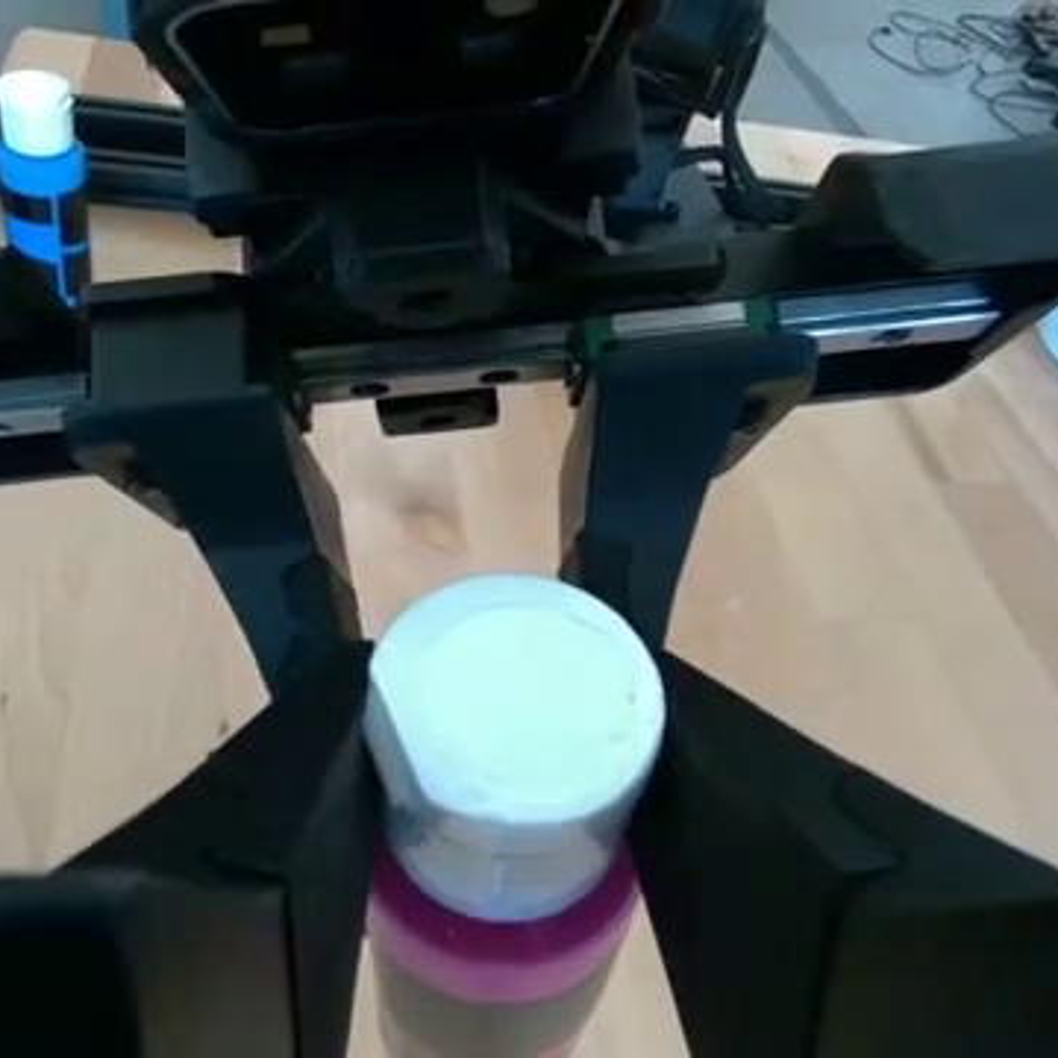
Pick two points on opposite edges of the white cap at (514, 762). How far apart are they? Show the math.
Actual size ≈ 3.2 cm
Edge pixels: (514, 577), (514, 921)
Size in pixels = 921 − 577 = 344 px
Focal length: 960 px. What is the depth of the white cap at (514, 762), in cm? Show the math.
Distance from the camera = focal length × actual size / size in pixels = 960 × 3.2 / 344 = 8.9 cm
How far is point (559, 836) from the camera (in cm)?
8.1
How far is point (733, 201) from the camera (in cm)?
54.8
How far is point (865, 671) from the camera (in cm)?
36.9
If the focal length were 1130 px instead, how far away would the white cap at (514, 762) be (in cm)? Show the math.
Distance from the camera = focal length × actual size / size in pixels = 1130 × 3.2 / 344 = 10.5 cm
